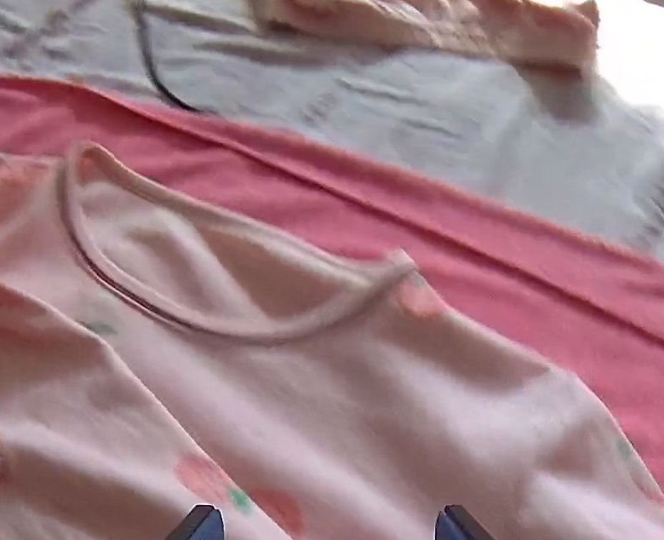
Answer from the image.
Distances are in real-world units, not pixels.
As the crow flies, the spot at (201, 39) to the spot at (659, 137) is 12.8in.
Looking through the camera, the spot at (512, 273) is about 12.4in away.
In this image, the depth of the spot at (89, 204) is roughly 12.6in.
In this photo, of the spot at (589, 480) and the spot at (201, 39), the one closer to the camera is the spot at (589, 480).
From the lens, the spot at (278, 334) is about 11.0in away.
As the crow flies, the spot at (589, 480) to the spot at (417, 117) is 9.4in.
